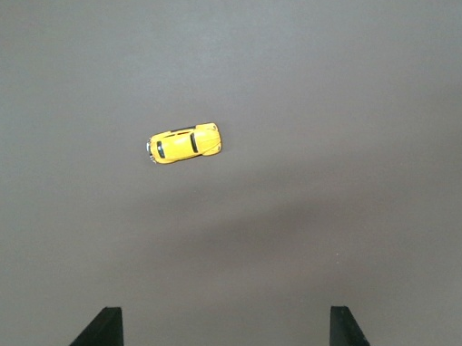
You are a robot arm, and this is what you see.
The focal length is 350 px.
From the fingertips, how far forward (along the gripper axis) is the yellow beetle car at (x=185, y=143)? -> ~35.5 cm.
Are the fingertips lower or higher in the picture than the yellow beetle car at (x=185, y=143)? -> Lower.
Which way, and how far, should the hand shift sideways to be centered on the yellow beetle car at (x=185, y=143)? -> Left: 8.3 cm.
